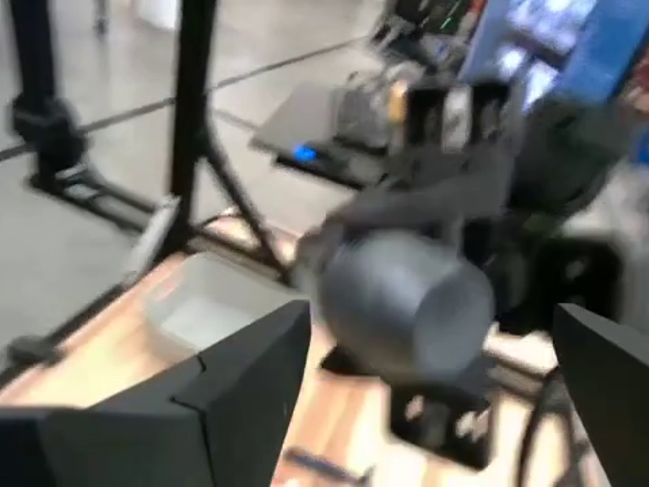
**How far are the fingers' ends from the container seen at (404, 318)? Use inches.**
approx 0.4 inches

